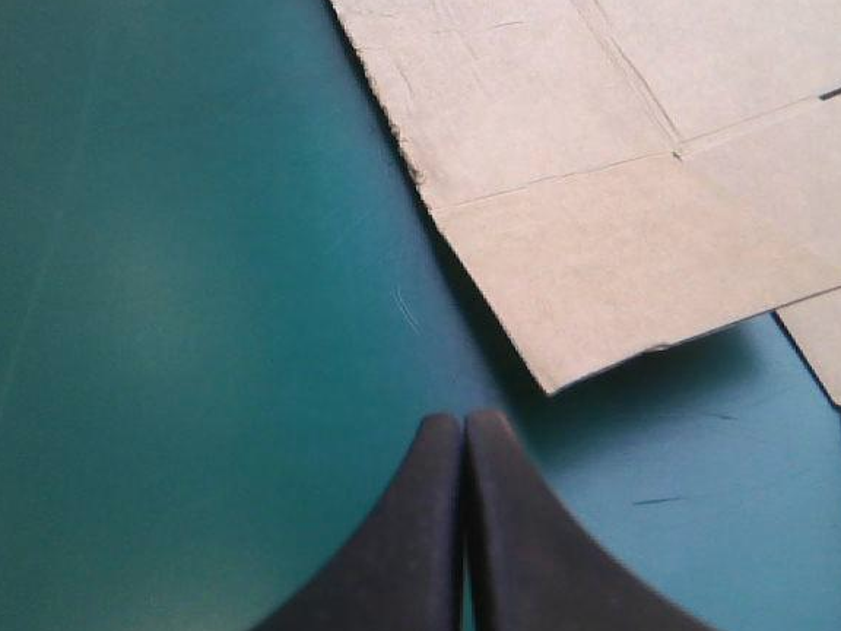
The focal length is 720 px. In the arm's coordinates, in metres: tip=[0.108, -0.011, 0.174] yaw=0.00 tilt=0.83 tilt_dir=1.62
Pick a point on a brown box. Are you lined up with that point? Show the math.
Brown box: at (621, 254)
Where the gripper would land if lowered straight down: (486, 544)
Offset right in the picture: about 0.049 m
Offset up in the picture: about 0.085 m
Picture right, in the arm's axes = (cos(yaw), sin(yaw)) = (cos(0.00), sin(0.00)) = (1.000, 0.000)
Picture up, in the arm's axes = (-sin(yaw), cos(yaw)) = (0.000, 1.000)
Move = offset right * picture right + offset up * picture up = 0.049 * (1.000, 0.000) + 0.085 * (0.000, 1.000) = (0.049, 0.085) m
Target = tip + move = (0.108, -0.011) + (0.049, 0.085) = (0.157, 0.074) m
Distance to move = sqrt(0.049^2 + 0.085^2) = 0.098 m
Lined up (within 0.02 m)? 0.098 >= 0.02, so no
